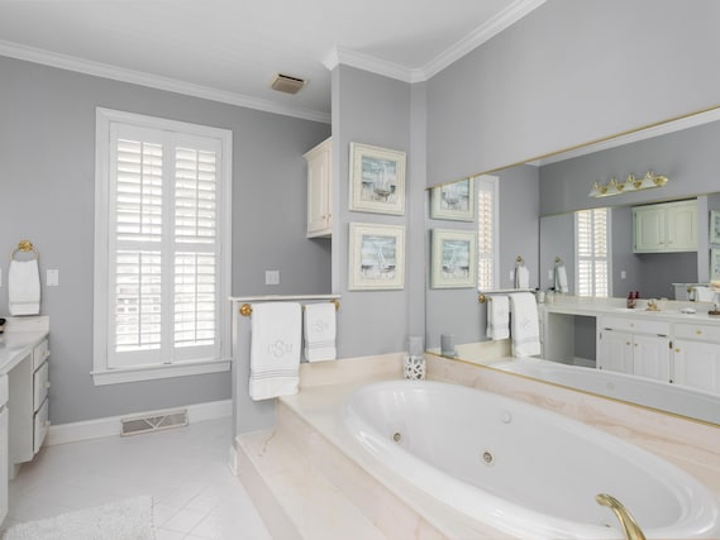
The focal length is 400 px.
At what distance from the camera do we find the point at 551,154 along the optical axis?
2086mm

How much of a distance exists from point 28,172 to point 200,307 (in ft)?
4.68

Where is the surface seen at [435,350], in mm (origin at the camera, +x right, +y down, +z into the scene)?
(528, 569, 2842)

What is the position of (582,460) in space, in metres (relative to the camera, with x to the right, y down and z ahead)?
(0.89, 0.76, 1.64)

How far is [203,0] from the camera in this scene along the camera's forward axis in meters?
2.10

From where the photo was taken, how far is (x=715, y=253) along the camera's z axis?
1.60 m

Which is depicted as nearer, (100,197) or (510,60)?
(510,60)

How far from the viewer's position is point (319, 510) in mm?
1607

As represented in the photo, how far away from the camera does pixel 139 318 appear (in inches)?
112

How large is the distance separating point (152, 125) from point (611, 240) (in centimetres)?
304

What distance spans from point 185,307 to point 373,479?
2.13 meters

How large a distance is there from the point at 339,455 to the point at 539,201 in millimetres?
1703

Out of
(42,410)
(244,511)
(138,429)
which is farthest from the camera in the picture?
(138,429)

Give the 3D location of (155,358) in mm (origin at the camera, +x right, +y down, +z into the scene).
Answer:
(-1514, 654, 2895)

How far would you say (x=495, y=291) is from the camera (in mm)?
2543

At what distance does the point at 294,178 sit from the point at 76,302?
74.7 inches

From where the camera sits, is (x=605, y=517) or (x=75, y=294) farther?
(x=75, y=294)

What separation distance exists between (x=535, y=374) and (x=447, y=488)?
3.86 feet

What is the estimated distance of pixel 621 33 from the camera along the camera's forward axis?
1.77 metres

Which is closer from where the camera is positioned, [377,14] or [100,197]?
[377,14]

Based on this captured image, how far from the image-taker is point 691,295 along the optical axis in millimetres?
1678

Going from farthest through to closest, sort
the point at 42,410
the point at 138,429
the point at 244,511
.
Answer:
the point at 138,429, the point at 42,410, the point at 244,511

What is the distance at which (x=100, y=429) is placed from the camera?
2.76m
